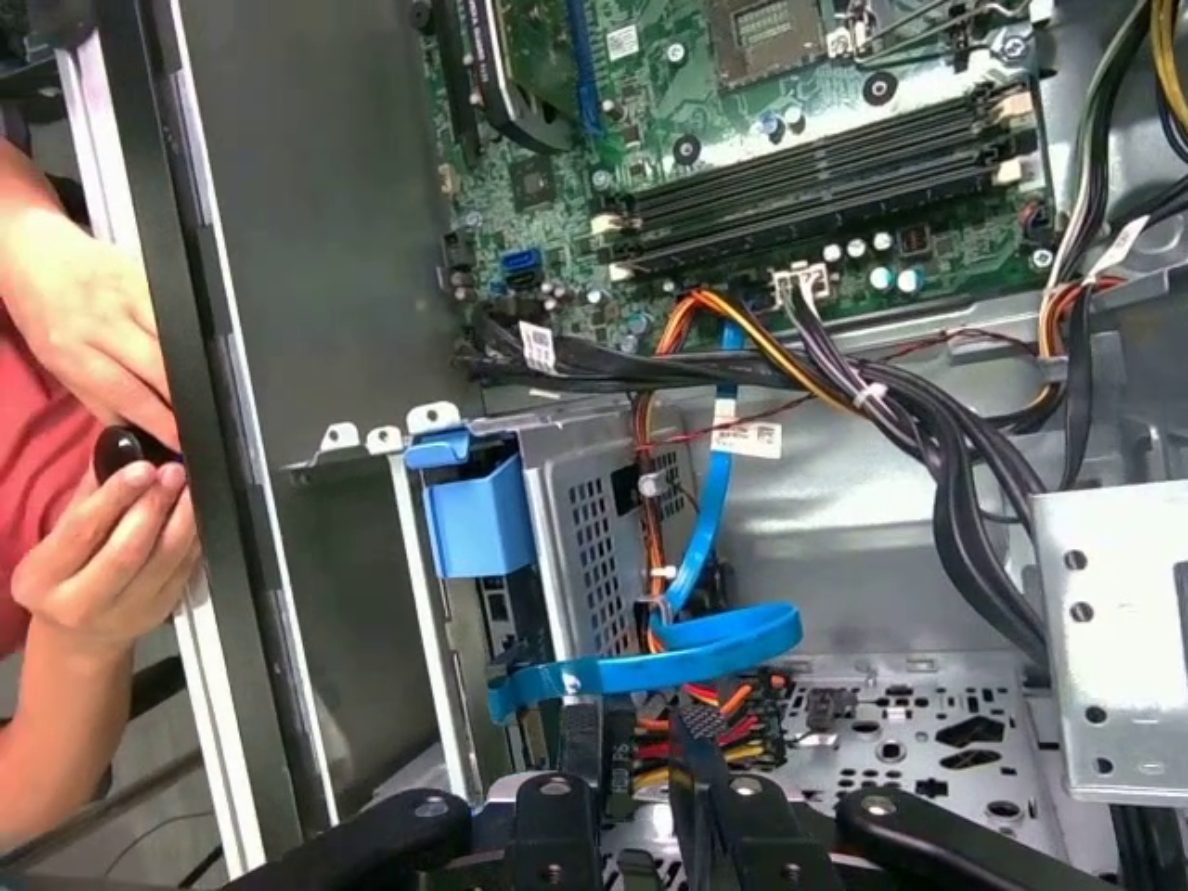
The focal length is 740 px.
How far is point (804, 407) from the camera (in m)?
0.31
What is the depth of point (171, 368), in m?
0.22
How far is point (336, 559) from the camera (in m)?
0.26
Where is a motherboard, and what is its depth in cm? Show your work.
Position in the image: (641, 149)
Edges: (440, 176), (1045, 176)
Apparent span = 1045 - 440 = 605 px
Physical span ≈ 24.9 cm
Distance = focal length * physical span / apparent span = 740 * 24.9 / 605 = 30.5 cm
